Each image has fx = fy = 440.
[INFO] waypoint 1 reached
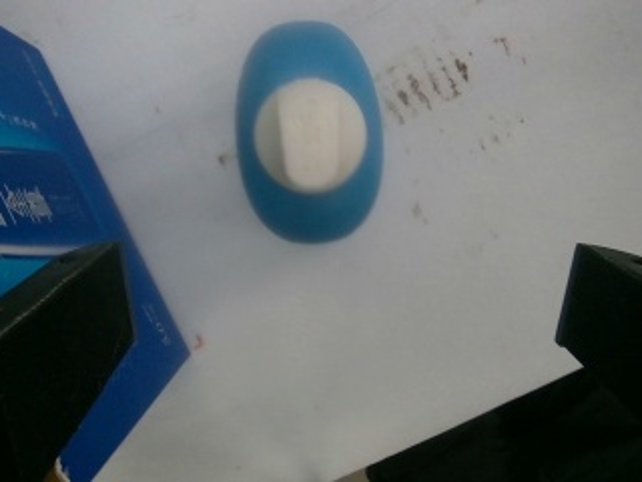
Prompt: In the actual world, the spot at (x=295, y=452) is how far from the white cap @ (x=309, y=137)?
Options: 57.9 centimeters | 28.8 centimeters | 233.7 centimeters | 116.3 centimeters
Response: 28.8 centimeters

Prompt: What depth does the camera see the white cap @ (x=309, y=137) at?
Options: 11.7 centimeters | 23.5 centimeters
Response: 11.7 centimeters

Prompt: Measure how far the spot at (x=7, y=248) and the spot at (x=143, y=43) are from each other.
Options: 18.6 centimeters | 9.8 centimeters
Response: 18.6 centimeters

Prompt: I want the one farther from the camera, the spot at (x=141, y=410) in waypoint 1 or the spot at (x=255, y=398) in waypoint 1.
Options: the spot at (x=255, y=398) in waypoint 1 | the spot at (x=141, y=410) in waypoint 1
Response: the spot at (x=255, y=398) in waypoint 1

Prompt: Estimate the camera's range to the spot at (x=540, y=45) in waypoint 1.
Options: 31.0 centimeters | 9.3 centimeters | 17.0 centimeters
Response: 31.0 centimeters

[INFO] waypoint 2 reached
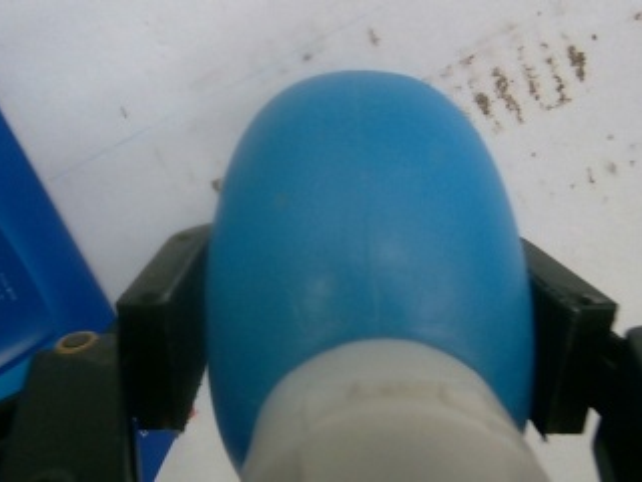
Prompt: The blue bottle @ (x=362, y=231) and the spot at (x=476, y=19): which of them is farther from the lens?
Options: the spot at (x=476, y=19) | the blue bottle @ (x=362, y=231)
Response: the spot at (x=476, y=19)

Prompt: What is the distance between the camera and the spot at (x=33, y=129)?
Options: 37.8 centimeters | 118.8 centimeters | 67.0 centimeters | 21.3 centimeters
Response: 21.3 centimeters

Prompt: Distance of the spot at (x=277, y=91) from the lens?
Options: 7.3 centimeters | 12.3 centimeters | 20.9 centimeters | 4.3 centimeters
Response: 20.9 centimeters

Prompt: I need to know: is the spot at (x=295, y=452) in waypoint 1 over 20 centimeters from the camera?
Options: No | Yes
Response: Yes

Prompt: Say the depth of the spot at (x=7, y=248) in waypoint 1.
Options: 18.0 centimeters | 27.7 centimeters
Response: 18.0 centimeters

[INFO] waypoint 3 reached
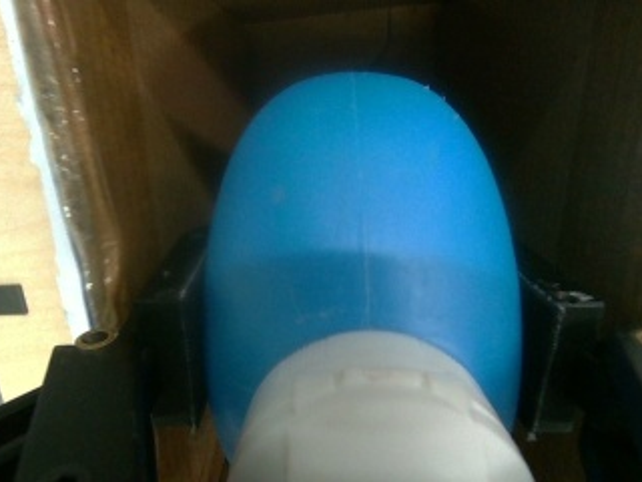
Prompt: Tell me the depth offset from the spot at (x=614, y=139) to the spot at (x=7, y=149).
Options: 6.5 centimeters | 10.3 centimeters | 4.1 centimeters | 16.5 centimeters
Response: 16.5 centimeters

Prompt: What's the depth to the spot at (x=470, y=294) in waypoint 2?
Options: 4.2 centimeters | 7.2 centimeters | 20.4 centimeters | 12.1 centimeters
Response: 7.2 centimeters

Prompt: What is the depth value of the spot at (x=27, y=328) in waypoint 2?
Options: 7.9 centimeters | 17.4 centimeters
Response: 17.4 centimeters

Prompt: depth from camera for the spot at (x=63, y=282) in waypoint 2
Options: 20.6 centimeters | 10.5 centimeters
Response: 20.6 centimeters

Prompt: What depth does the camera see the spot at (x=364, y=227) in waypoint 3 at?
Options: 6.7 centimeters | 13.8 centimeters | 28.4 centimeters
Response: 6.7 centimeters

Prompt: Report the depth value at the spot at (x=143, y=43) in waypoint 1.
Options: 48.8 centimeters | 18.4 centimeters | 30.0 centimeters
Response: 30.0 centimeters

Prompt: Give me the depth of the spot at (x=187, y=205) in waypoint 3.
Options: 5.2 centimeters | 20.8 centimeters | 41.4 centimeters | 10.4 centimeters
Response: 10.4 centimeters

